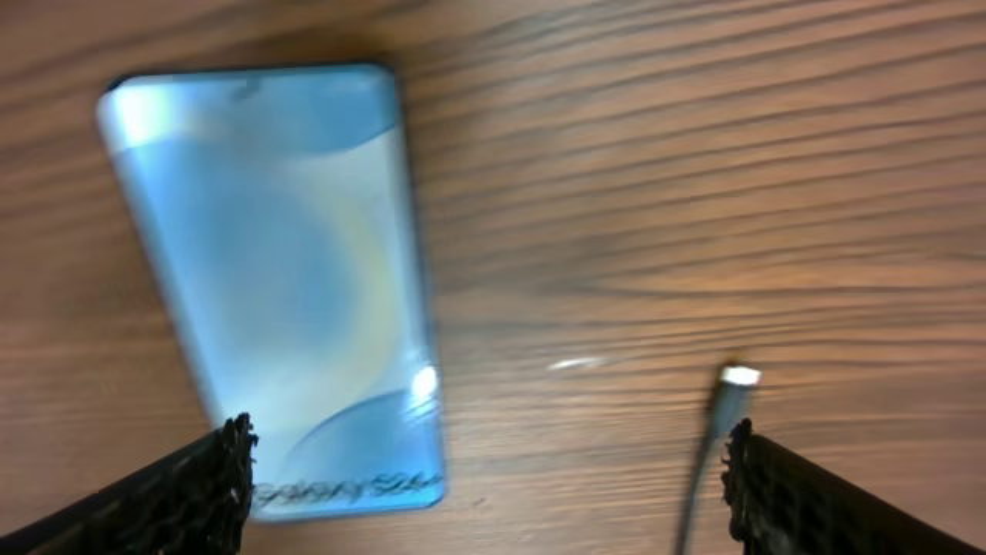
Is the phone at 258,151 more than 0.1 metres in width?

no

